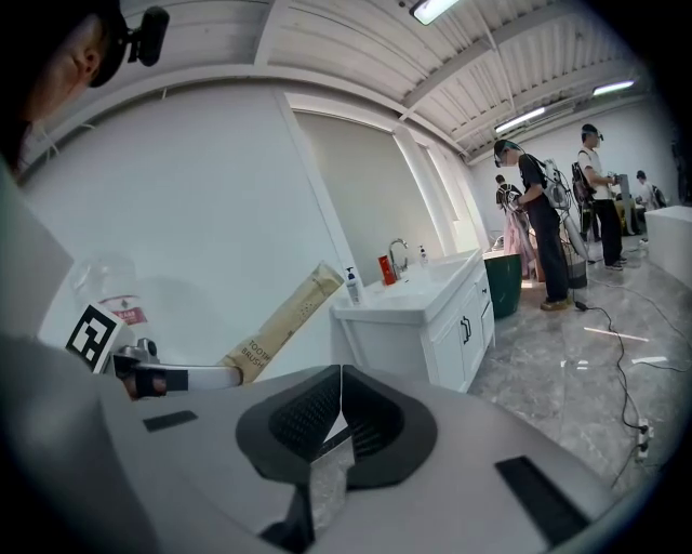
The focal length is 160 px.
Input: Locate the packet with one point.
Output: (283, 322)
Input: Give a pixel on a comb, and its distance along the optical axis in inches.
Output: The camera can't see the comb from here.
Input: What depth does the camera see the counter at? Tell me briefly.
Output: 19 in, roughly.
